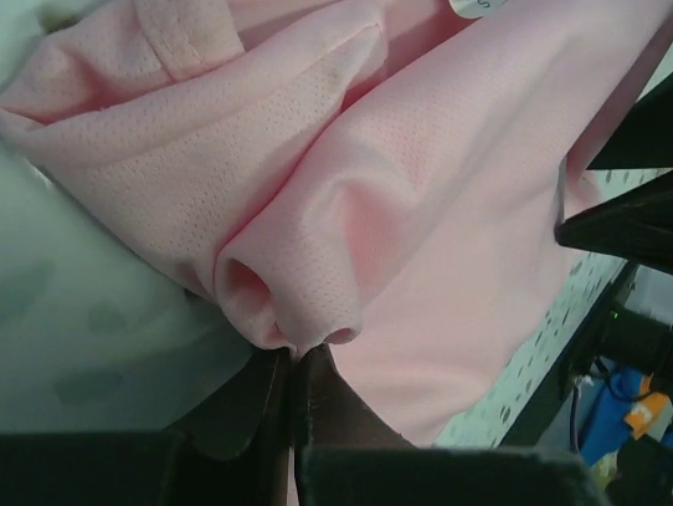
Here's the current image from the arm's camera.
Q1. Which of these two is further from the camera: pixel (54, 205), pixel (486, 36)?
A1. pixel (486, 36)

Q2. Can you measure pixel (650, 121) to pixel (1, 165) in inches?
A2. around 10.7 in

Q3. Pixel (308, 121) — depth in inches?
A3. around 4.3 in

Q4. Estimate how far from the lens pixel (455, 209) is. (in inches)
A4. around 6.7 in

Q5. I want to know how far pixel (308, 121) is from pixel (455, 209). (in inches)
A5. around 3.1 in

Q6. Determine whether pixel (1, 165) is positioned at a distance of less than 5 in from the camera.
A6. yes

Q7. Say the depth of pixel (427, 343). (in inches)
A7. around 7.6 in

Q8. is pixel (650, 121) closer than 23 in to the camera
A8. yes

